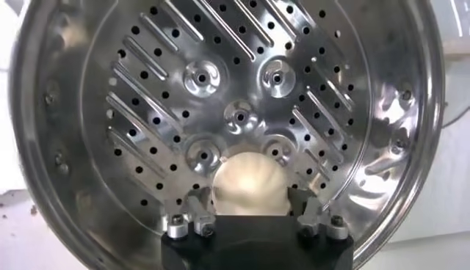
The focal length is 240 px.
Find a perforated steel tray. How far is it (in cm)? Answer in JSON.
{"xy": [228, 95], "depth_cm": 25.1}
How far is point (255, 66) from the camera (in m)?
0.250
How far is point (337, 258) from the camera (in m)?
0.129
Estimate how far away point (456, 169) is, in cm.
49.0
